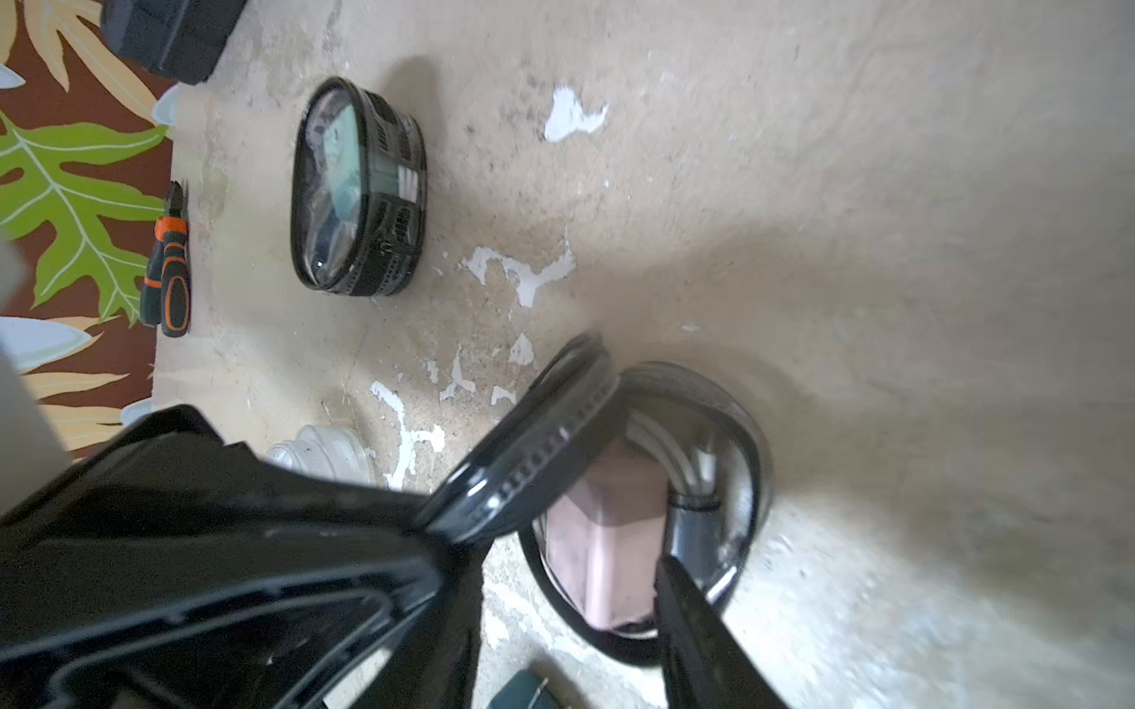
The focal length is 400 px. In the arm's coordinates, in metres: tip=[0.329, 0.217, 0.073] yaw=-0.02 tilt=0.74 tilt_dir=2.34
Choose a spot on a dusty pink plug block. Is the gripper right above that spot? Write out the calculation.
Dusty pink plug block: pixel (605, 539)
Spot straight below the gripper: (614, 542)
Gap right in the picture ≈ -0.003 m
Gap up in the picture ≈ 0.000 m
Picture right, in the arm's axes = (cos(yaw), sin(yaw)) = (cos(-0.02), sin(-0.02)) = (1.000, -0.020)
Picture up, in the arm's axes = (-sin(yaw), cos(yaw)) = (0.020, 1.000)
Move = gap right × picture right + gap up × picture up = -0.003 × (1.000, -0.020) + 0.000 × (0.020, 1.000) = (-0.003, 0.000) m
Target = tip + move = (0.329, 0.217) + (-0.003, 0.000) = (0.326, 0.217) m
Length of the move = √((-0.003)² + 0.000²) = 0.003 m
Lined up (within 0.02 m)? 0.003 < 0.02, so yes
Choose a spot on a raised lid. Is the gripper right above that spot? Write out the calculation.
Raised lid: pixel (535, 455)
Spot straight below the gripper: (614, 542)
Gap right in the picture ≈ 0.004 m
Gap up in the picture ≈ 0.031 m
Picture right, in the arm's axes = (cos(yaw), sin(yaw)) = (cos(-0.02), sin(-0.02)) = (1.000, -0.020)
Picture up, in the arm's axes = (-sin(yaw), cos(yaw)) = (0.020, 1.000)
Move = gap right × picture right + gap up × picture up = 0.004 × (1.000, -0.020) + 0.031 × (0.020, 1.000) = (0.005, 0.031) m
Target = tip + move = (0.329, 0.217) + (0.005, 0.031) = (0.334, 0.248) m
Length of the move = √(0.005² + 0.031²) = 0.031 m
Lined up (within 0.02 m)? 0.031 ≥ 0.02, so no
